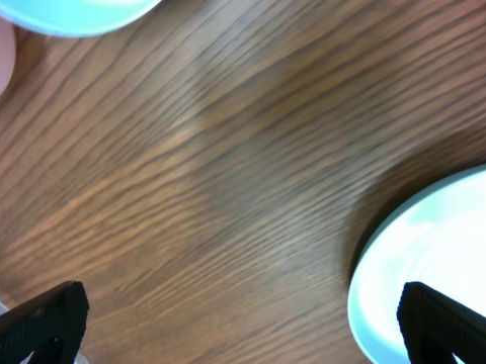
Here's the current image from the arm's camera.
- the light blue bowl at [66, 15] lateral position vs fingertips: Left: 7.0cm.
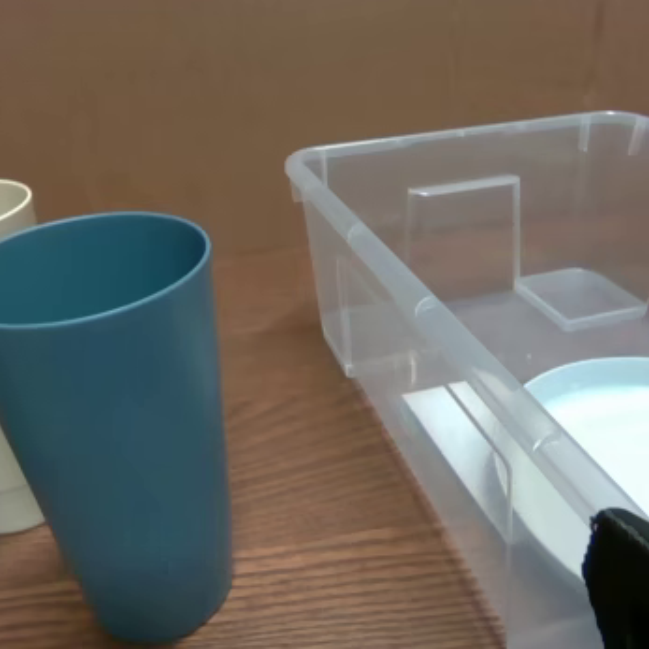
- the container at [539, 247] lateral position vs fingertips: Right: 19.7cm.
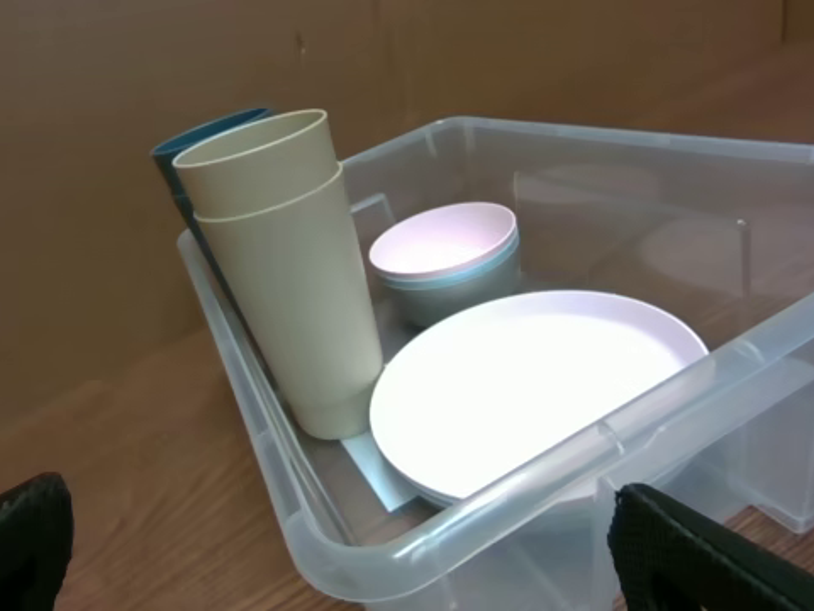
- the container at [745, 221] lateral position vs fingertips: Right: 20.7cm.
